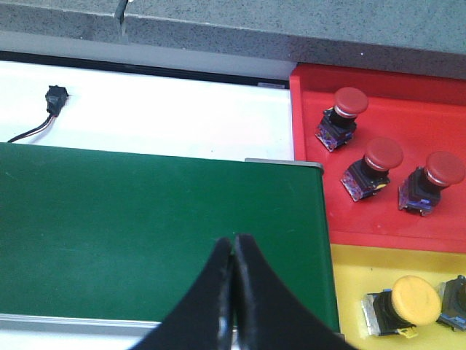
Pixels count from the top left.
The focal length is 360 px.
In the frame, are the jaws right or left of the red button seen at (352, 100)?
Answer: Left
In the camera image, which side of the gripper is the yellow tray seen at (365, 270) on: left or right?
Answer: Right
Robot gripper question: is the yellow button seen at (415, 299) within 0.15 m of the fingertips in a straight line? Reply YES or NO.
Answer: NO
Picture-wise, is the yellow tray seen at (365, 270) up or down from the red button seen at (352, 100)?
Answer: Down
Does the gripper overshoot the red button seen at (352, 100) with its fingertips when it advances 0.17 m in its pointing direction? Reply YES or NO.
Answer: NO
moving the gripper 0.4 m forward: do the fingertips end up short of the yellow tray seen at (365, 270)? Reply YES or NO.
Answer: NO
